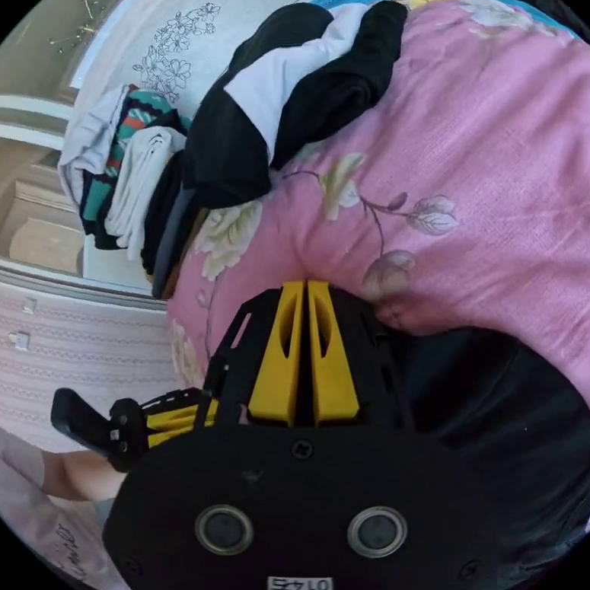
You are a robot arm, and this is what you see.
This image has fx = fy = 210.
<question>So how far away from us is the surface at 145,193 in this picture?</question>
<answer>The surface at 145,193 sits about 0.328 m away.</answer>
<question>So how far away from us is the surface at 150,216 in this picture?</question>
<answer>The surface at 150,216 sits about 0.337 m away.</answer>
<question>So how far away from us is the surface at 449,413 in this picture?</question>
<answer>The surface at 449,413 sits about 0.073 m away.</answer>
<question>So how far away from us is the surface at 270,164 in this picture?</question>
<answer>The surface at 270,164 sits about 0.184 m away.</answer>
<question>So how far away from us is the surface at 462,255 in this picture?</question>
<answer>The surface at 462,255 sits about 0.076 m away.</answer>
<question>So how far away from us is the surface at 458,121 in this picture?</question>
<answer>The surface at 458,121 sits about 0.072 m away.</answer>
